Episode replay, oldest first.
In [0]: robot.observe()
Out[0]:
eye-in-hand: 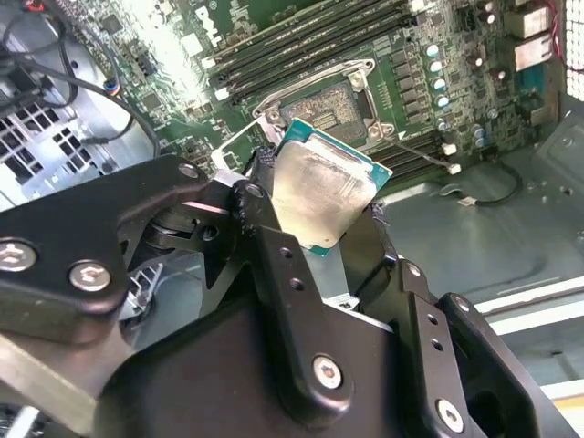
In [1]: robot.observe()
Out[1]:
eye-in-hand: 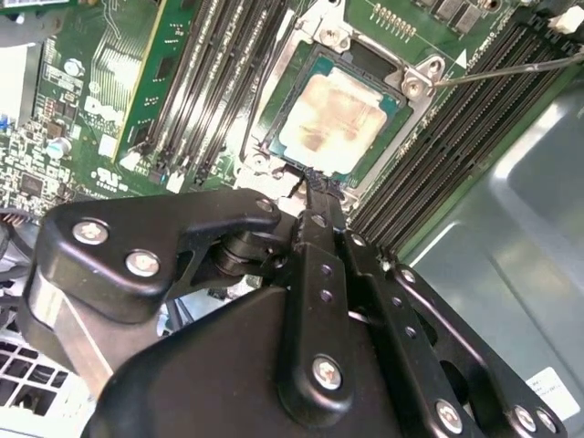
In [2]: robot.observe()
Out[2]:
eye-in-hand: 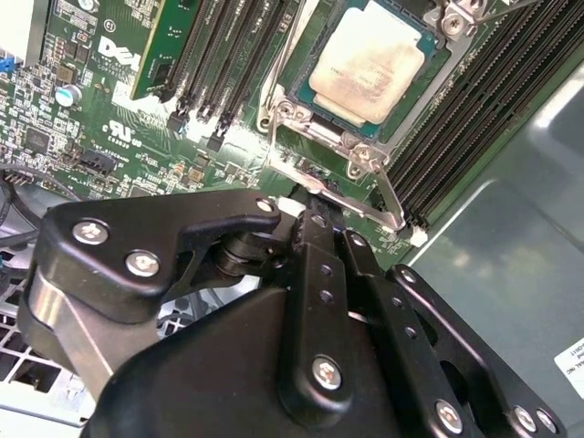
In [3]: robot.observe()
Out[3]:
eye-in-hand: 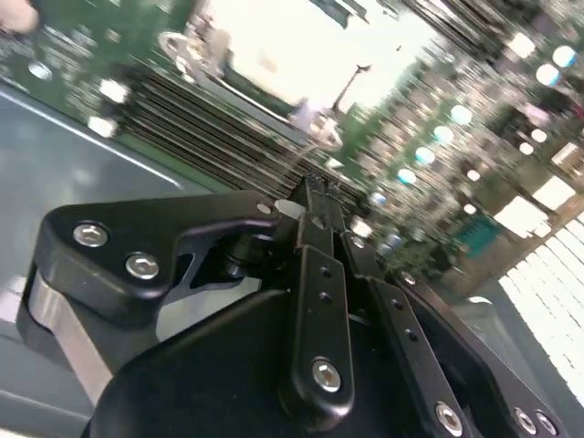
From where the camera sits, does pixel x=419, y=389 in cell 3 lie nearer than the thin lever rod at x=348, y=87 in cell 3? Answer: Yep
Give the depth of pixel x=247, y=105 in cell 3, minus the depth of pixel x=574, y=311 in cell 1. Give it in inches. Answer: 2.1 inches
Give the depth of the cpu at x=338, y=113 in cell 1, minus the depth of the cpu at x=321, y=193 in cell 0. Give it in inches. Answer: 1.1 inches
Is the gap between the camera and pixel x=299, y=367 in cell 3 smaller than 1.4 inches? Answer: Nope
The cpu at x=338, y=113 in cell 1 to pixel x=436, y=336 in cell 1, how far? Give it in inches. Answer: 4.4 inches
